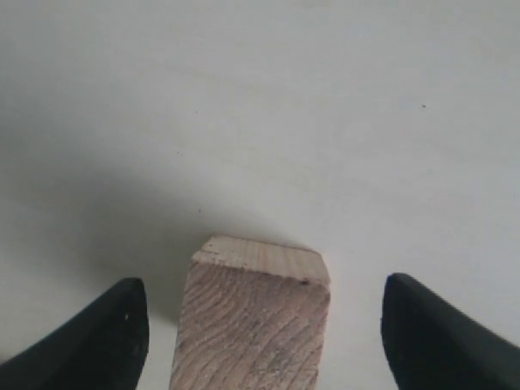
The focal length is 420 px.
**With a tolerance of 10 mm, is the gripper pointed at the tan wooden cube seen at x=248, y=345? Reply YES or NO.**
NO

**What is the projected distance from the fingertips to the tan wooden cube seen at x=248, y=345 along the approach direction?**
approx. 1.9 cm

